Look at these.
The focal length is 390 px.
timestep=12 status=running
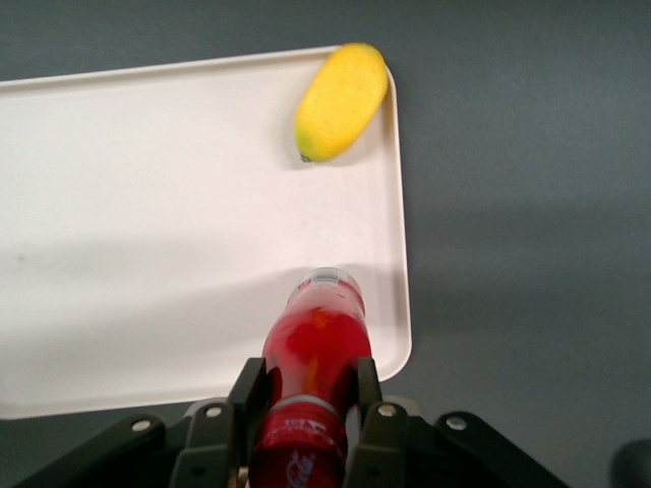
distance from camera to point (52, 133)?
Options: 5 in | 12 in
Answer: 12 in
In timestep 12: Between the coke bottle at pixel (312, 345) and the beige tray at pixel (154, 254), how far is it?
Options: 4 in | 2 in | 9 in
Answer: 9 in
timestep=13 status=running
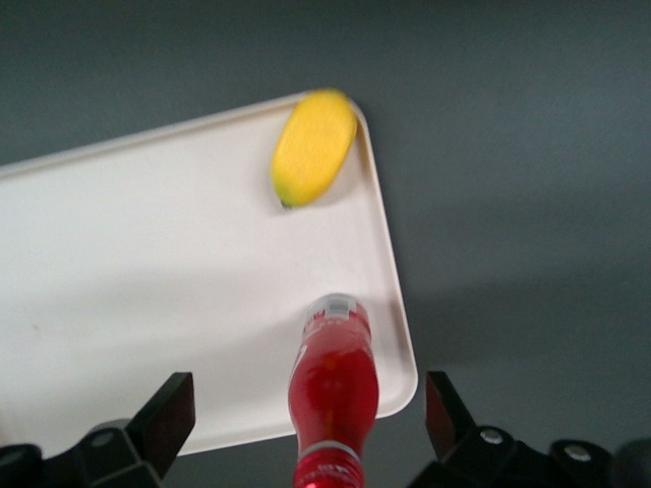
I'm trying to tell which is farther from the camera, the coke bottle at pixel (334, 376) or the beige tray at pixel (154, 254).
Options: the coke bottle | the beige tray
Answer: the beige tray
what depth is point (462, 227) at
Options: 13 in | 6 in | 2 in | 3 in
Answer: 13 in
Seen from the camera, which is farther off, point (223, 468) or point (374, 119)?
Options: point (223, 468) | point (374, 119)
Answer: point (223, 468)
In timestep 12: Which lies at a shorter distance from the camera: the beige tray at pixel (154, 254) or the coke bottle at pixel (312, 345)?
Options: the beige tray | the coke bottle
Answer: the coke bottle
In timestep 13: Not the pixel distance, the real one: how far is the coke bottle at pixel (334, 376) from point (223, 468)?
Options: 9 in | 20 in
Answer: 9 in
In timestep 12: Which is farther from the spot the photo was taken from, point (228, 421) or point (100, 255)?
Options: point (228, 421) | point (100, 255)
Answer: point (100, 255)
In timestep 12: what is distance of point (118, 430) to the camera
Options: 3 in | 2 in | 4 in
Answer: 4 in
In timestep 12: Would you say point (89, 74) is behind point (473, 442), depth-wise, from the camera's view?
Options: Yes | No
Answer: Yes
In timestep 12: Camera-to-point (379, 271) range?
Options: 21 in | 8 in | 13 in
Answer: 13 in
